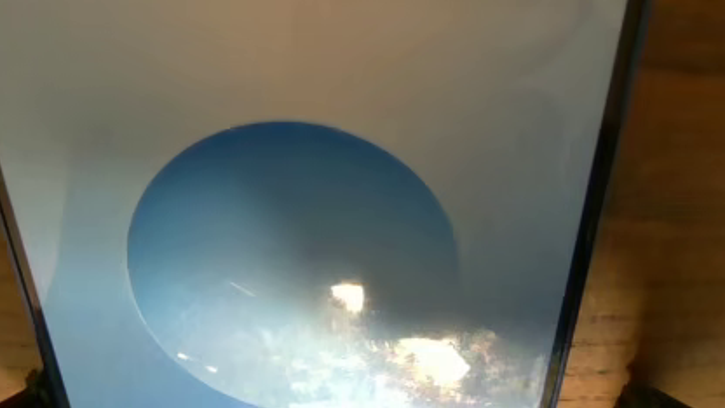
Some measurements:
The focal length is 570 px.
Along the camera's viewing axis, the phone at <291, 168> is 7 cm out.
In this image, the depth of point <264, 234> is roughly 7 cm.
The depth of point <103, 307> is 8 cm.
Point <114, 98> sits 7 cm from the camera.
